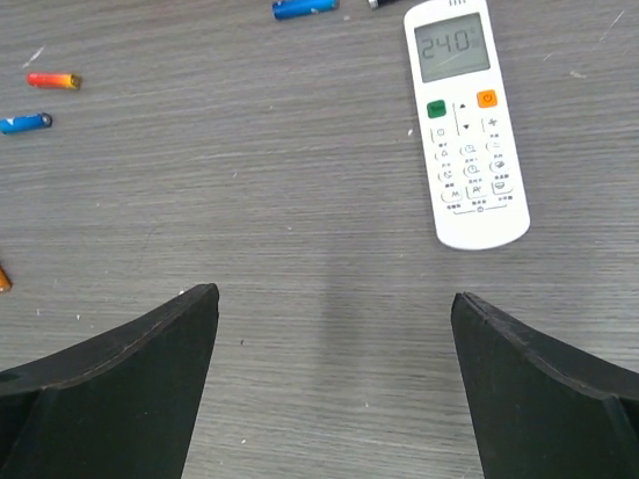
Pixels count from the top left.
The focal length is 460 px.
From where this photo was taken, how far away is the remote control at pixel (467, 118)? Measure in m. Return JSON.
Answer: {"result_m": 0.233}
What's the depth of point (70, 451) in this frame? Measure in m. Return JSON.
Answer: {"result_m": 0.072}
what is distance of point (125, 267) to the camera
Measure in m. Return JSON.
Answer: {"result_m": 0.307}
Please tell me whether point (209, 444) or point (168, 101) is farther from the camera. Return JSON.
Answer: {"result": "point (168, 101)"}
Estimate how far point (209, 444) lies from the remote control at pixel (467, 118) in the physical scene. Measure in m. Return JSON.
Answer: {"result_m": 0.234}
